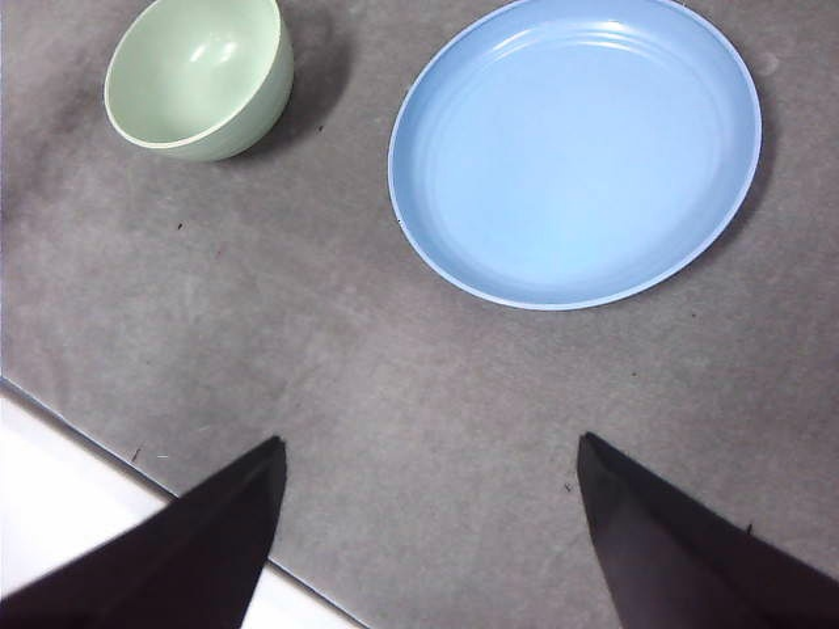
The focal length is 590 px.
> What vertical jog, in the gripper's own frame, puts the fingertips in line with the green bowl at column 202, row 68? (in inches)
up: 3.2
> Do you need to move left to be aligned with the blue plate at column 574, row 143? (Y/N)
N.
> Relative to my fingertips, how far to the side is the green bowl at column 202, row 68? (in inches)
left: 6.8
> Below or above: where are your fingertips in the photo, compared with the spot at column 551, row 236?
Below.
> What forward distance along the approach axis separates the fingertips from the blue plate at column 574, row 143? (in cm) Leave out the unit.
26.0
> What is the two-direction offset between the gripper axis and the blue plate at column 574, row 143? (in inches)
right: 3.4, up: 1.5
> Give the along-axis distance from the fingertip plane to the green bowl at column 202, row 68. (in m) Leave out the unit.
0.384
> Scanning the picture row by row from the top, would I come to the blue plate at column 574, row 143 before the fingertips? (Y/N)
Y.
